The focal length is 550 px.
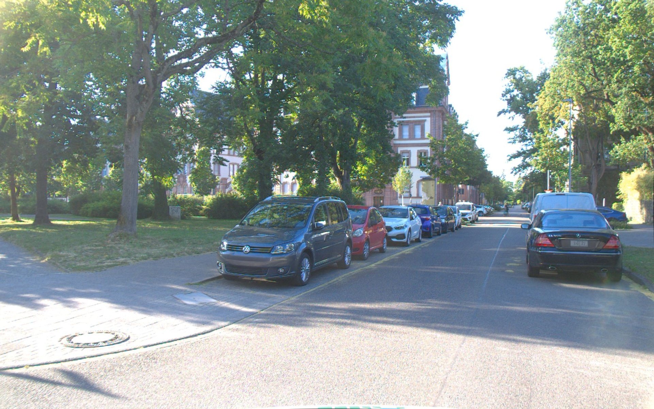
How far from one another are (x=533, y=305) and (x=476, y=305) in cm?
89

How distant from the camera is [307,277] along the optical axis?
10.7m

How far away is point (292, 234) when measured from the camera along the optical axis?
1046 cm

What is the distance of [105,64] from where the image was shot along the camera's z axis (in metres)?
16.4

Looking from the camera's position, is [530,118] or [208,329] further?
[530,118]

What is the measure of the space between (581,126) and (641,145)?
2141 centimetres

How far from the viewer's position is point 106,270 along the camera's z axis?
1146 centimetres

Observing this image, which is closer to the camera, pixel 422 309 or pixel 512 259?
pixel 422 309

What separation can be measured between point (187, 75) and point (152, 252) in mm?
6605

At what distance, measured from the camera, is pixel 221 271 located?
10.2m

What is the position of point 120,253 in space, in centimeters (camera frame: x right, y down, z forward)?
(-553, 129, 1437)

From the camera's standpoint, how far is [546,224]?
11223 mm

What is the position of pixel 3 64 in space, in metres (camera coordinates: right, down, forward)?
(-8.39, -3.31, 14.03)

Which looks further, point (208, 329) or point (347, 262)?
point (347, 262)

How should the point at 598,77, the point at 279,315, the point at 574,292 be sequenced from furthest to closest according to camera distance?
the point at 598,77, the point at 574,292, the point at 279,315

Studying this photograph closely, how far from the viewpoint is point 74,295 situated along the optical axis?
913cm

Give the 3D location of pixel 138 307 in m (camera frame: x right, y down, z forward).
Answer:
(-2.94, 1.53, 8.32)

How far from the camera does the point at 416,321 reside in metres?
7.26

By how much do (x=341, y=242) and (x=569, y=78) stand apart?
160ft

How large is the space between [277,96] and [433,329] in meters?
28.4

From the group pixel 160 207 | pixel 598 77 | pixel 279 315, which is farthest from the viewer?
pixel 598 77

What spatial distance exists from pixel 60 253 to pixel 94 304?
23.6 feet

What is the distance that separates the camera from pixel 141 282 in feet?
33.8
